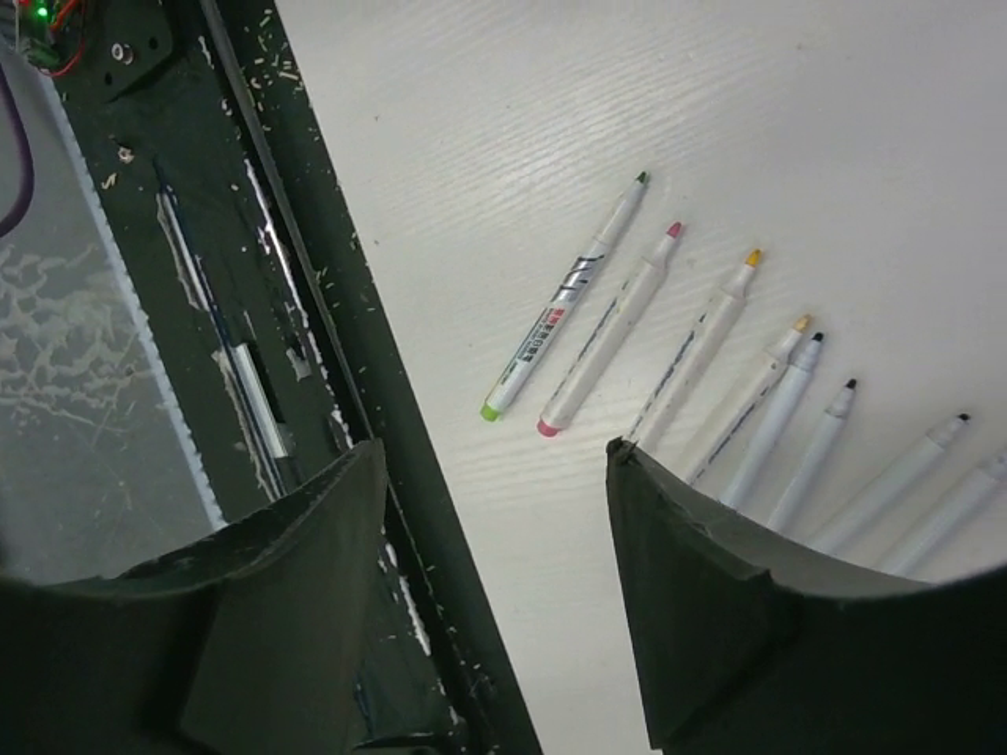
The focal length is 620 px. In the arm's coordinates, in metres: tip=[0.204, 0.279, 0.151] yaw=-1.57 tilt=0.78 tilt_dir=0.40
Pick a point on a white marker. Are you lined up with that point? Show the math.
White marker: pixel (623, 313)
Going straight down, the gripper lands at: (608, 364)
Offset right in the picture ≈ 0.007 m
Offset up in the picture ≈ 0.023 m
Picture right, in the arm's axes = (cos(yaw), sin(yaw)) = (cos(-1.57), sin(-1.57)) = (0.001, -1.000)
Picture up, in the arm's axes = (-sin(yaw), cos(yaw)) = (1.000, 0.001)
Move = offset right · picture right + offset up · picture up = 0.007 · (0.001, -1.000) + 0.023 · (1.000, 0.001) = (0.023, -0.007) m
Goal = tip + move = (0.204, 0.279) + (0.023, -0.007) = (0.227, 0.272) m
Distance to move = √(0.023² + (-0.007)²) = 0.024 m
Lined up (within 0.02 m)? 0.024 ≥ 0.02, so no
